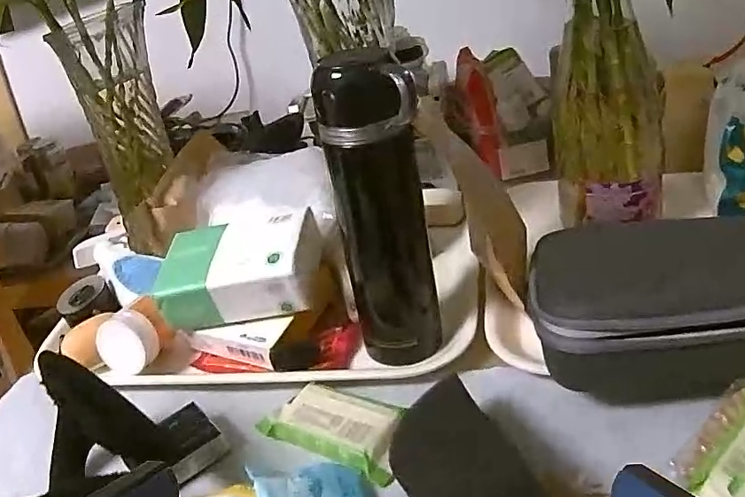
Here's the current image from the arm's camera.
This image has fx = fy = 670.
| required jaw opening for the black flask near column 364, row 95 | 6.0 centimetres. |
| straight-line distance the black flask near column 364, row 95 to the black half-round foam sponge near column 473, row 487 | 24.8 centimetres. |
